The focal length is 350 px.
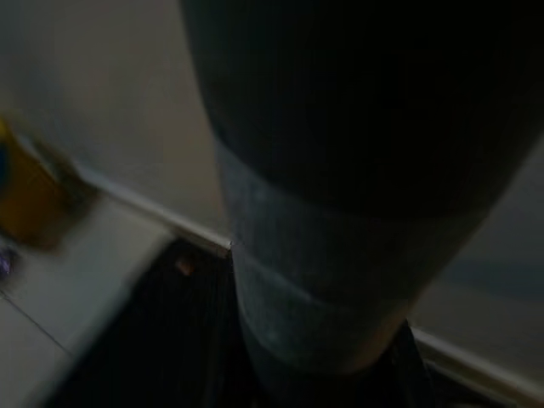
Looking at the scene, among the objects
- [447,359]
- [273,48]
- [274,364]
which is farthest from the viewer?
[447,359]

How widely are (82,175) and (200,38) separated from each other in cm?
93.0

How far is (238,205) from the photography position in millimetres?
50

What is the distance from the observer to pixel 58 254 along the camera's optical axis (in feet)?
2.632

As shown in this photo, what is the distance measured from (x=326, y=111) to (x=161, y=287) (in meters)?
0.739

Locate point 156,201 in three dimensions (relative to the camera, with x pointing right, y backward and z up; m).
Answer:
(-0.245, -0.716, -0.001)

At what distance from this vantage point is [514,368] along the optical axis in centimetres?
44.9

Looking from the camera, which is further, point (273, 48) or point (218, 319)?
point (218, 319)

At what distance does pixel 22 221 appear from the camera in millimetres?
773

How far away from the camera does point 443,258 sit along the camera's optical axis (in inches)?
2.01

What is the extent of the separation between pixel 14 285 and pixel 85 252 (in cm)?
16.3

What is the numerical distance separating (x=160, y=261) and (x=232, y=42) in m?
0.765

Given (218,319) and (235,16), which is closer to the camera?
(235,16)

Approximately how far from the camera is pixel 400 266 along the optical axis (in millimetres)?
47

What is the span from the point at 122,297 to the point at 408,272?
767 millimetres

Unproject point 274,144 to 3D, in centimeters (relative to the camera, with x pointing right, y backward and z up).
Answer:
(0.0, -4.2, 0.7)

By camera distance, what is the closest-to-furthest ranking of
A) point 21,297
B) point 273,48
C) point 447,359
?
point 273,48
point 447,359
point 21,297

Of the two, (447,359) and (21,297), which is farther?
(21,297)

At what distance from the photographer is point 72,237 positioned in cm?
82.3

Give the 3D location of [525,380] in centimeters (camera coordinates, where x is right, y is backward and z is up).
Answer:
(33.8, -45.8, -24.1)

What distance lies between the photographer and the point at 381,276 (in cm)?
4.8

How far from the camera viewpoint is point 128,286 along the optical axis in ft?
2.381
